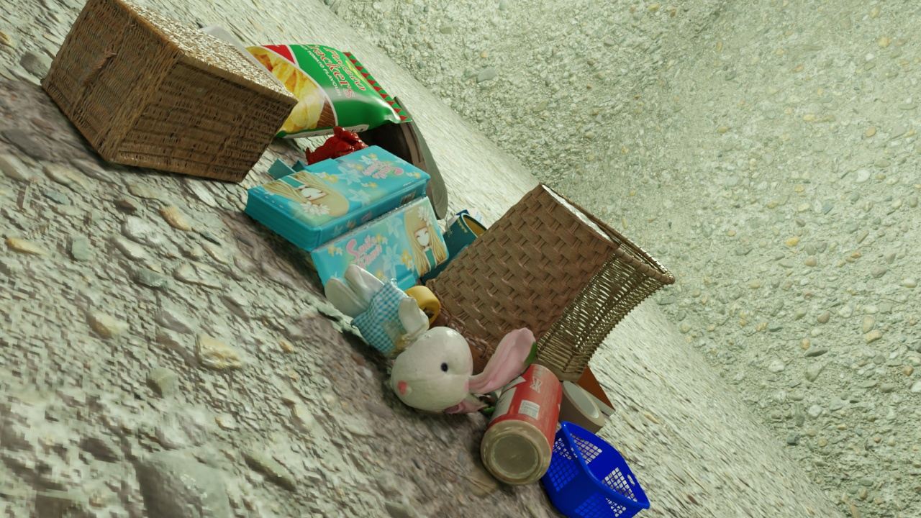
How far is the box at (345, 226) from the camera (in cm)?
74.3
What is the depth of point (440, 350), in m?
0.562
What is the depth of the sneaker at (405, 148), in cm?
103.3
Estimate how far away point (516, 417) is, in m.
0.653
